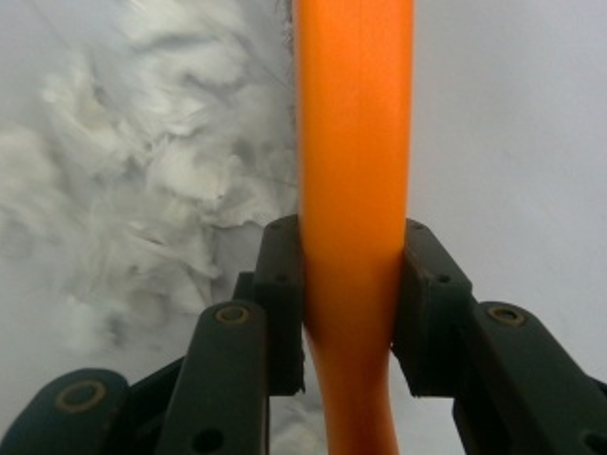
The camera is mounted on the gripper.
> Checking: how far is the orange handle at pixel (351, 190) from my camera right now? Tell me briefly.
The distance from the camera to the orange handle at pixel (351, 190) is 8.3 centimetres.
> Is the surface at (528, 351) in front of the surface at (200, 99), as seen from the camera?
yes
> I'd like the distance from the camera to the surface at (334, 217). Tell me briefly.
The surface at (334, 217) is at a depth of 8.5 centimetres.
